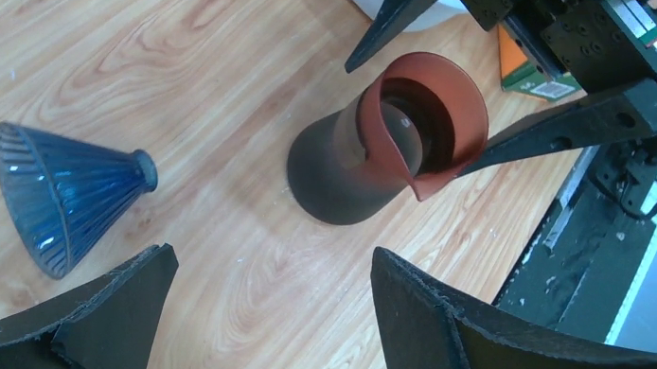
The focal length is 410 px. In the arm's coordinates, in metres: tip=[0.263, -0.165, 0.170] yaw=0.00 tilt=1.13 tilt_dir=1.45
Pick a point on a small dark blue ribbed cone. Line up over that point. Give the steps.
Small dark blue ribbed cone: pixel (73, 182)
Spot straight below the gripper: (212, 277)
Gap right in the image ≈ -0.086 m
Gap up in the image ≈ 0.045 m
Image right, in the arm's axes = (cos(yaw), sin(yaw)) = (cos(0.00), sin(0.00)) = (1.000, 0.000)
Image up, in the arm's axes = (-sin(yaw), cos(yaw)) = (0.000, 1.000)
Move = gap right * image right + gap up * image up = -0.086 * (1.000, 0.000) + 0.045 * (0.000, 1.000) = (-0.086, 0.045) m
New position = tip + move = (0.263, -0.165) + (-0.086, 0.045) = (0.177, -0.120) m
Distance to move = sqrt((-0.086)^2 + 0.045^2) = 0.097 m
Lined up before the move (within 0.02 m)? 0.097 >= 0.02, so no
